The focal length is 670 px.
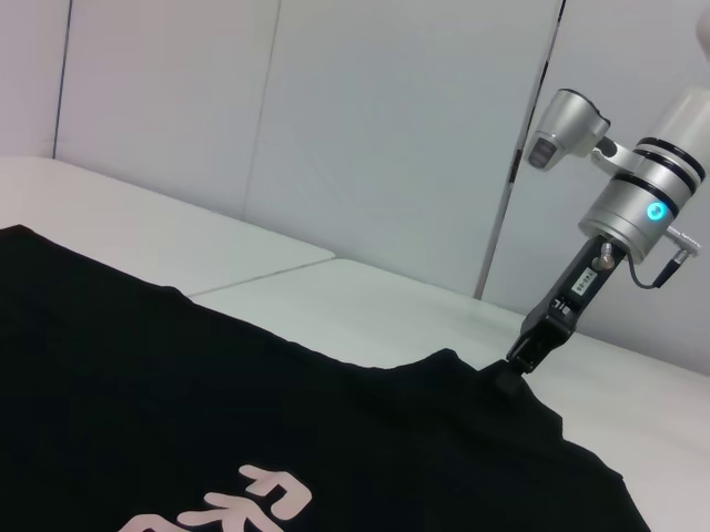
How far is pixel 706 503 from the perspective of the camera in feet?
1.510

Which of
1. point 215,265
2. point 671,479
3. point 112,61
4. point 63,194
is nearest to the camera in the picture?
point 671,479

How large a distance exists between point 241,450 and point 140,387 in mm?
89

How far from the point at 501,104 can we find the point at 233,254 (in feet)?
1.205

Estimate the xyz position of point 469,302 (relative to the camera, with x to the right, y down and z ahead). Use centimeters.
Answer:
(15.1, 3.9, 83.6)

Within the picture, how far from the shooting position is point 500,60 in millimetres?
805

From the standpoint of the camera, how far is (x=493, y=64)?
2.656ft

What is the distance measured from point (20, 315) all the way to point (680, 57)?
691 mm

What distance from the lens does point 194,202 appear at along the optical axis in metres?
1.017

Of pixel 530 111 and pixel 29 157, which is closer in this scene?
pixel 530 111

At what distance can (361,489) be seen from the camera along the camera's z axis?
377mm

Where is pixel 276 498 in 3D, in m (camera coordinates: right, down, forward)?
(-0.037, 0.118, 0.352)

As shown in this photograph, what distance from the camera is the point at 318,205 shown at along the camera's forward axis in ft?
3.064

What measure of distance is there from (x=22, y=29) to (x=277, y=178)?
0.445 metres

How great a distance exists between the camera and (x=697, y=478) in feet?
1.625

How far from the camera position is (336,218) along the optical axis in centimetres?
92.6

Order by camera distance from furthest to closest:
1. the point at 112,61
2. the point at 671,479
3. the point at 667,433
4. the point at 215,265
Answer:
1. the point at 112,61
2. the point at 215,265
3. the point at 667,433
4. the point at 671,479

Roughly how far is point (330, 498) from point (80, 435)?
139 mm

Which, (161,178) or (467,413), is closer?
(467,413)

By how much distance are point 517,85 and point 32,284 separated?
56.7 centimetres

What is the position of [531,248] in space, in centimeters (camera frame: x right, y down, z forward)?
(22.3, -2.7, 82.0)

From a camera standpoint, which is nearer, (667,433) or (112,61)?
(667,433)

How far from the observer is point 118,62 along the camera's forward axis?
1.028 m
